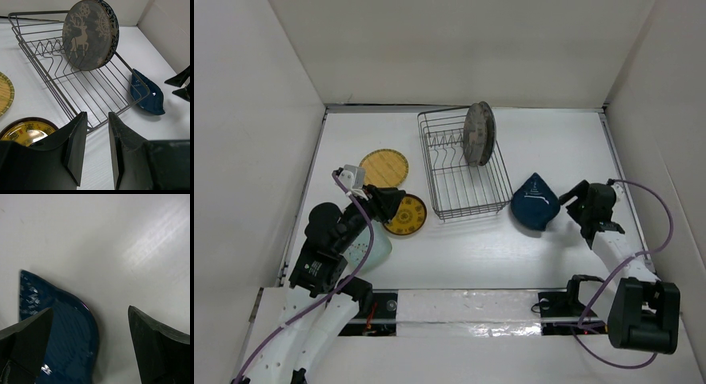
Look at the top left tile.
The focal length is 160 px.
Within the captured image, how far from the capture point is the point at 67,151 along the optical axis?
0.073m

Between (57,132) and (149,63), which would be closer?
(57,132)

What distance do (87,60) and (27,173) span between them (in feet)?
1.588

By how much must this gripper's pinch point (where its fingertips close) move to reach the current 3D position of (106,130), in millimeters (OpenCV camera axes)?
(35, 90, 318)

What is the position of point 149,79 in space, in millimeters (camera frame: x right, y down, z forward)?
(225, -65, 633)

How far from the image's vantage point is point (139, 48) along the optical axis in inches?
31.48

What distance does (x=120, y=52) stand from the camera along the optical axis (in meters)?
0.719

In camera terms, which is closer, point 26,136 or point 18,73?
point 26,136

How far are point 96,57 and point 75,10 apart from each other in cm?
16.0

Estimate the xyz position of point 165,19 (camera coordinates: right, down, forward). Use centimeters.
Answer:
(38.7, -41.7, 83.0)

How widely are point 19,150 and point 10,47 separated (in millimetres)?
565

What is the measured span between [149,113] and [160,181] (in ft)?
1.886

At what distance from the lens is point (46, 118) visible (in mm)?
422

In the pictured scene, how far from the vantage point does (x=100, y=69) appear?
1.977 feet

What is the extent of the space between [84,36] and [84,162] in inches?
14.79

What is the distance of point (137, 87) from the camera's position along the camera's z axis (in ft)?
1.986

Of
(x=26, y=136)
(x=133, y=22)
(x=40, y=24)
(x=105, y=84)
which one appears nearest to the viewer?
(x=26, y=136)

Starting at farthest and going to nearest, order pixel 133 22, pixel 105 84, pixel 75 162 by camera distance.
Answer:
1. pixel 133 22
2. pixel 105 84
3. pixel 75 162

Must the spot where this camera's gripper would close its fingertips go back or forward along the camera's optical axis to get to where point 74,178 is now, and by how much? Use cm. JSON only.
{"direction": "back", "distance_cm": 6.1}

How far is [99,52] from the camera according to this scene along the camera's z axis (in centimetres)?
46.9

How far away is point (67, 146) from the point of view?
2.91 inches

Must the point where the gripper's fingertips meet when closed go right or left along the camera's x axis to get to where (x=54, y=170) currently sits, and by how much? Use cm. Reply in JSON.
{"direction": "left", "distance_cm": 1.7}

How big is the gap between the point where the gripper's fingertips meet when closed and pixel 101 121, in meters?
0.332

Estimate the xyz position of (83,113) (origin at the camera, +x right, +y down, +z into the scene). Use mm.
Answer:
(-11, 16, 138)

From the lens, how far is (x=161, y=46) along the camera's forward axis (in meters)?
0.881

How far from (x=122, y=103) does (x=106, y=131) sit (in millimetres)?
126

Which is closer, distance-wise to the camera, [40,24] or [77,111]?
[77,111]
